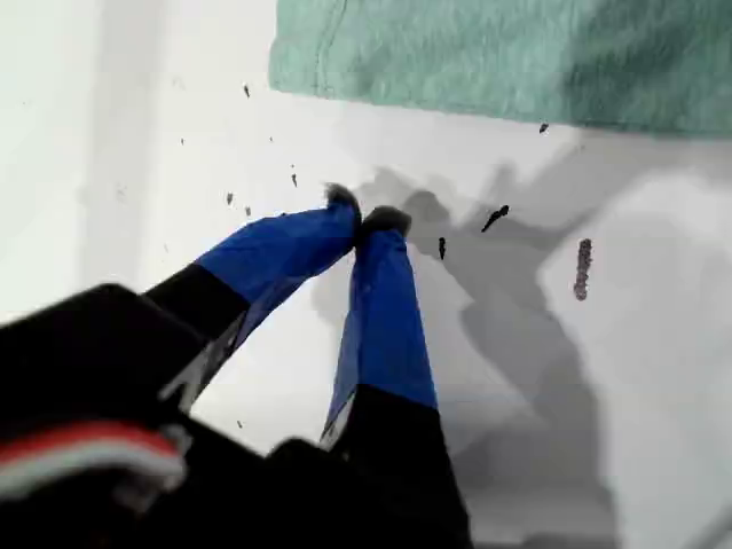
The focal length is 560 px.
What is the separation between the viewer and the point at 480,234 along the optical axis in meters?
0.179

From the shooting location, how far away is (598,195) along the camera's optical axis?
0.527 feet

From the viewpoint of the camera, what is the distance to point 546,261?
0.566ft

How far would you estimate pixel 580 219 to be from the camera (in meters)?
0.165

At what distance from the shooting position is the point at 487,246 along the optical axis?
17.9 centimetres

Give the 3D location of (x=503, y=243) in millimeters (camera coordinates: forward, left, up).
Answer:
(177, -43, 10)

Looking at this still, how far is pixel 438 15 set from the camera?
164 mm

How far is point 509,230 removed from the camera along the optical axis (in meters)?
0.175

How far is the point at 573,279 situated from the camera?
170mm

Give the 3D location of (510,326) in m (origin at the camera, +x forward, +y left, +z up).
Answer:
(0.184, -0.047, -0.017)

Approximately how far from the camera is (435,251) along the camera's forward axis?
188 mm
